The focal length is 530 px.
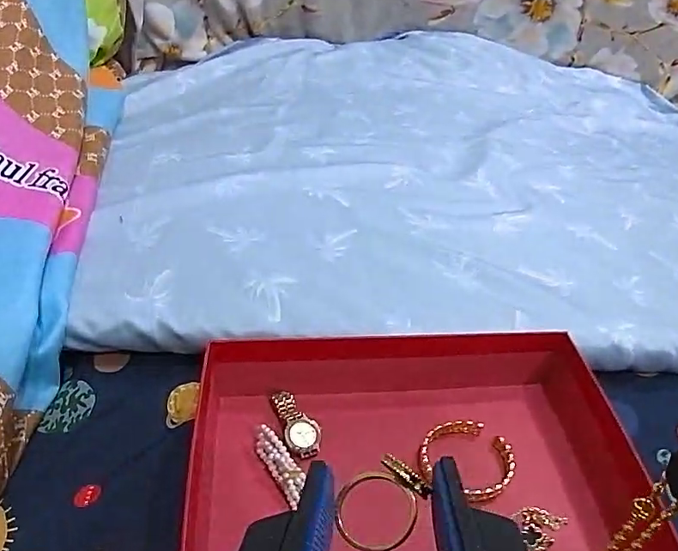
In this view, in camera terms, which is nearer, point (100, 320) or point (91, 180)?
point (100, 320)

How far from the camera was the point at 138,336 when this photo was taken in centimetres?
34.4

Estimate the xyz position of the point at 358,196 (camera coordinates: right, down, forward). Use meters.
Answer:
(0.018, -0.075, 0.497)

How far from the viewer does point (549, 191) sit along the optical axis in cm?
55.3

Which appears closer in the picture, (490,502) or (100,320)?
(490,502)

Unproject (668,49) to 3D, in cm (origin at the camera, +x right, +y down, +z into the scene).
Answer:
(68.2, -51.0, 89.6)

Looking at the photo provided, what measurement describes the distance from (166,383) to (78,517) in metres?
0.116

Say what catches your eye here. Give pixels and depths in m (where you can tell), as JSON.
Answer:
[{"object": "gold chain necklace", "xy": [633, 535]}, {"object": "pearl hair clip", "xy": [281, 467], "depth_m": 0.279}, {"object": "gold wristwatch", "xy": [299, 428], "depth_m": 0.306}, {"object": "pale blue pillow", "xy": [423, 227], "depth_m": 0.461}, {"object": "shallow red cardboard tray", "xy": [243, 372], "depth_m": 0.326}, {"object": "thin gold bangle", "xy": [378, 514]}]

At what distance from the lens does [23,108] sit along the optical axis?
1.460 ft

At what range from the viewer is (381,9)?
95.7cm

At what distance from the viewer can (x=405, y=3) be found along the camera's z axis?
942 mm

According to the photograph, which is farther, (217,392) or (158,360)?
(158,360)

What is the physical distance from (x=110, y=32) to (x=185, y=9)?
0.849 feet

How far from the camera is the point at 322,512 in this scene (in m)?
0.100

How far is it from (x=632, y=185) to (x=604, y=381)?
372 millimetres

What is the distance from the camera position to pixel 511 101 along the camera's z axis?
2.695ft

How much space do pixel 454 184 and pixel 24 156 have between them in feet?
1.408

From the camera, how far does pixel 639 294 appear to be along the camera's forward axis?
0.403 metres
